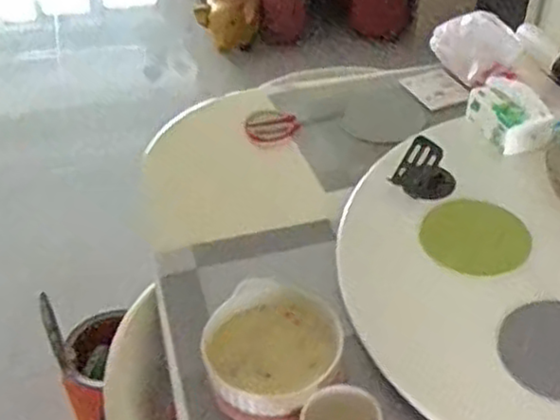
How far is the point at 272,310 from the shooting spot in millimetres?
875

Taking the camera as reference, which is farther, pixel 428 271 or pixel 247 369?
pixel 428 271

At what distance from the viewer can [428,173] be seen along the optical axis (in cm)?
105.7

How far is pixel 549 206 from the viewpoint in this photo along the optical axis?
100.5cm

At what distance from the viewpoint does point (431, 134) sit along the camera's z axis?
1.172 metres

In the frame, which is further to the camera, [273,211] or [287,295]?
[273,211]

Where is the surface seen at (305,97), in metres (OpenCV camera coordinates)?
(0.050, -0.204, 1.332)

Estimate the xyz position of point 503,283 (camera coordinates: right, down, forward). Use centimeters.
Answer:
(29.6, 9.6, 91.3)

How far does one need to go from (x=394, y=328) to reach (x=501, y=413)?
0.546ft

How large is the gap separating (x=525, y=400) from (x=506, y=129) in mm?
491

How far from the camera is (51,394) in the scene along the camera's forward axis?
5.013 feet

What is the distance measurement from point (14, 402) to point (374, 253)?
3.094 feet

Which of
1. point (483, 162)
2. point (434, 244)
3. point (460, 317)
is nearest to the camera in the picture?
point (460, 317)

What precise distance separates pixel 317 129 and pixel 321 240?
290 millimetres

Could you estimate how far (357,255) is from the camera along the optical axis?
956mm

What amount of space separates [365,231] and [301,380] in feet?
0.853

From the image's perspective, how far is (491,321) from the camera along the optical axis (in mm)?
862

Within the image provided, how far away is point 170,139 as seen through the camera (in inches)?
48.40

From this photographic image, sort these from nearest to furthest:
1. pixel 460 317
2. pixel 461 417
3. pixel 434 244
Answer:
1. pixel 461 417
2. pixel 460 317
3. pixel 434 244

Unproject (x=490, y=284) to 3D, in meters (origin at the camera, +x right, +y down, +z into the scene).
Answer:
(0.277, 0.098, 0.911)

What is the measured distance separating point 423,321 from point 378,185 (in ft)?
0.860

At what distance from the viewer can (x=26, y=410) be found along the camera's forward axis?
1522 mm

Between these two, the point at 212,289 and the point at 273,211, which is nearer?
the point at 212,289
